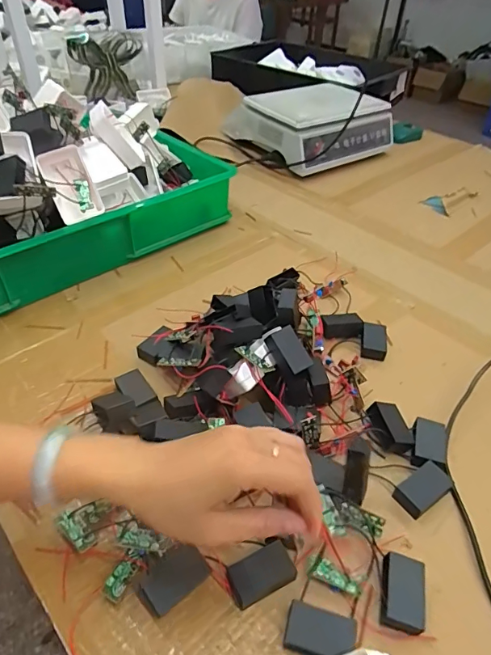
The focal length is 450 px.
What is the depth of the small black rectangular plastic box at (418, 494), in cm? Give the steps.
Endpoints: (402, 507), (443, 470)
Actual size ≈ 5.0 cm
Size in the image = √((443 − 402)² + (507 − 470)²) = 55 px
Distance = focal length × actual size ÷ size in the image = 450 × 5.0 ÷ 55 = 40.9 cm
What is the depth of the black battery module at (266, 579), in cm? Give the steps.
Endpoints: (231, 592), (290, 557)
Actual size ≈ 5.5 cm
Size in the image = √((290 − 231)² + (592 − 557)²) = 69 px
Distance = focal length × actual size ÷ size in the image = 450 × 5.5 ÷ 69 = 35.9 cm
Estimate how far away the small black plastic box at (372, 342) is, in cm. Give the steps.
Endpoints: (374, 323), (374, 360)
Actual size ≈ 4.5 cm
Size in the image = 360 − 323 = 37 px
Distance = focal length × actual size ÷ size in the image = 450 × 4.5 ÷ 37 = 54.7 cm
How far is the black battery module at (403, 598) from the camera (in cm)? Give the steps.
Endpoints: (404, 555), (402, 631)
Actual size ≈ 5.9 cm
Size in the image = √((404 − 402)² + (631 − 555)²) = 76 px
Distance = focal length × actual size ÷ size in the image = 450 × 5.9 ÷ 76 = 34.9 cm
